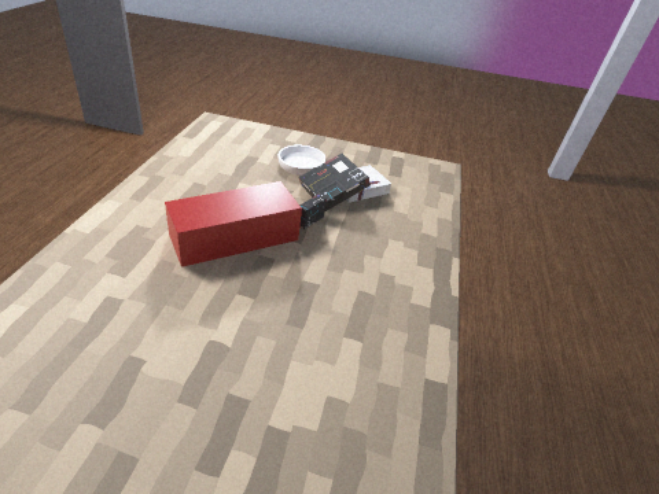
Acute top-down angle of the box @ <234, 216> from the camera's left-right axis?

approx. 28 degrees

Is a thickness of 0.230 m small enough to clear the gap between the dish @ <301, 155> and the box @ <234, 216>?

no

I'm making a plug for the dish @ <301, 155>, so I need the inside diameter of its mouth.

approx. 0.098 m

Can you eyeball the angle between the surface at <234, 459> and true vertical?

approx. 90 degrees

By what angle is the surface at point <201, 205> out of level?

approx. 0 degrees

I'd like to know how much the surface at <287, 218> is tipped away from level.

approx. 89 degrees

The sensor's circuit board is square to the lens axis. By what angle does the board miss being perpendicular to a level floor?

approx. 39 degrees

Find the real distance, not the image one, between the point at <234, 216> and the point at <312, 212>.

approx. 0.160 m

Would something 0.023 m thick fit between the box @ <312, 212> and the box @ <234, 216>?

no

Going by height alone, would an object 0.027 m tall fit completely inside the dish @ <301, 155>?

no

